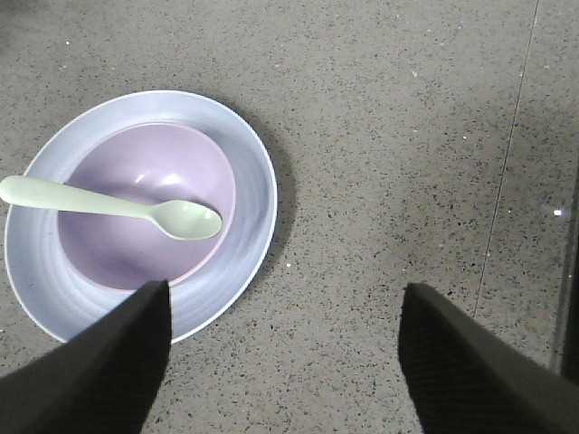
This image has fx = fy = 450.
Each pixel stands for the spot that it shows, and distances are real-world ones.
1. Please compute the straight-line distance between pixel [143, 402] and pixel [415, 98]. No need to be exact. Write numbers in words.
Fifteen inches.
2. Give me the depth of pixel [443, 47]. No need to be exact. Write numbers in words.
Seventeen inches.
3. Hey, which is nearer the camera, pixel [40, 99] or pixel [525, 232]?
Pixel [525, 232].
4. farther from camera: pixel [118, 391] than pixel [520, 223]? (yes/no)
No.
5. Say how far pixel [118, 391] is from pixel [525, 232]. No need to be exact. Write numbers in words.
Thirteen inches.
6. I need to know: is pixel [143, 402] nearer the camera than pixel [415, 98] is? (yes/no)
Yes.
7. Now find how far pixel [520, 223] is from pixel [40, 99]. No need to be exact. Write numbers in words.
Eighteen inches.
